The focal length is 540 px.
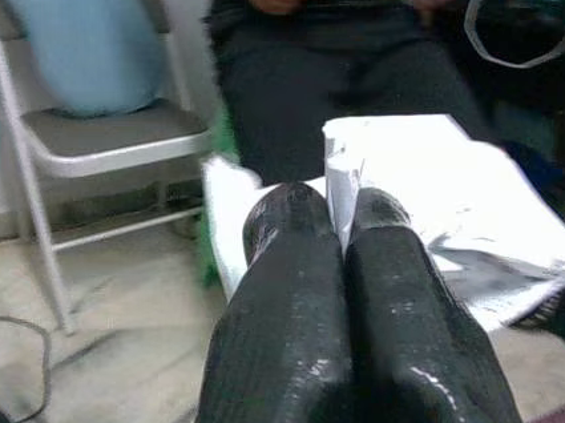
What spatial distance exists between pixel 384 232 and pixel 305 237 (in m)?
0.012

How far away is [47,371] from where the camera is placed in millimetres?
1068

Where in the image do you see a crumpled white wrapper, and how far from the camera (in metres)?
(460, 194), 0.118 metres

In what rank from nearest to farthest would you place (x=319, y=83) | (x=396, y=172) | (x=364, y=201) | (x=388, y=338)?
(x=388, y=338)
(x=364, y=201)
(x=396, y=172)
(x=319, y=83)

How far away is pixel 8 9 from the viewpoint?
1.128m

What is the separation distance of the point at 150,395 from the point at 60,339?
0.251m

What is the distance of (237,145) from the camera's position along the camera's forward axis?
856mm

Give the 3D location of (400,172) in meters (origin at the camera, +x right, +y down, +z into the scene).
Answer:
(0.026, -0.009, 0.118)

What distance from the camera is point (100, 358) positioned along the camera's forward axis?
1.107m

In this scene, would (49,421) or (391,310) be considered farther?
(49,421)

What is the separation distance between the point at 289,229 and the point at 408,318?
0.077 ft

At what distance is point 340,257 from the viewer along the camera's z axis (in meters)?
0.077

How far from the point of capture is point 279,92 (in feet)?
2.716

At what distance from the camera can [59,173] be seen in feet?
3.392

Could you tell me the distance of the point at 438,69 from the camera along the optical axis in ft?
2.904

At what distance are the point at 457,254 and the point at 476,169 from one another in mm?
27

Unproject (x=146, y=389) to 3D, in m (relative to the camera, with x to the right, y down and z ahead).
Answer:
(-0.260, 0.338, 1.050)

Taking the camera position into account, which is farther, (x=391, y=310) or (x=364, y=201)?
(x=364, y=201)
